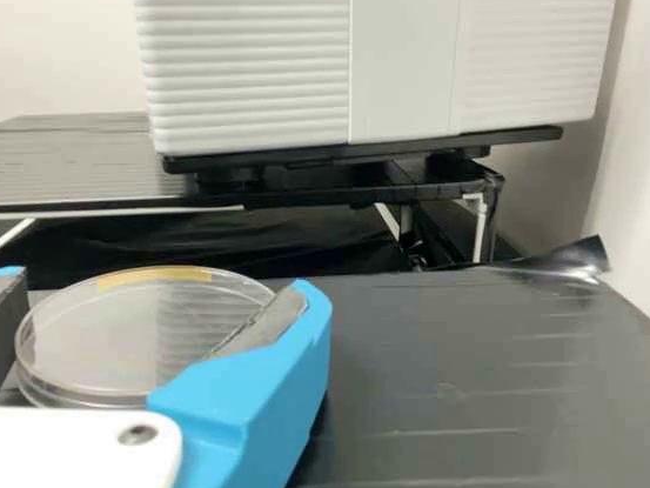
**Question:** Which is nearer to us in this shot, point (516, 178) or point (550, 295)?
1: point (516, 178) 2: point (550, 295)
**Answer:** 2

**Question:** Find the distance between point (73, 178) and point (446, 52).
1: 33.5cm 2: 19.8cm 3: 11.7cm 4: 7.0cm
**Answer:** 1

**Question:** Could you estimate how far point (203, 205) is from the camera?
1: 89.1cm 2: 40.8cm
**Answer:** 2

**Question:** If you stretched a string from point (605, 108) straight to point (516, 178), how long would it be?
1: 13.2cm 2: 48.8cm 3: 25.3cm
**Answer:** 1

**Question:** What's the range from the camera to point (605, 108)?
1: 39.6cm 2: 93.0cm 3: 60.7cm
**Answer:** 1

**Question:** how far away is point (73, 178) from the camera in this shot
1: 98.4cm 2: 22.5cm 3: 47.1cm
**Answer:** 3

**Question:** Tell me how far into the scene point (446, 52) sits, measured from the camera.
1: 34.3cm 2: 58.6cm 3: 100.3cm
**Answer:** 1

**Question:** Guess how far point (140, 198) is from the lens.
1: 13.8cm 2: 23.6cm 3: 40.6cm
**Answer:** 3

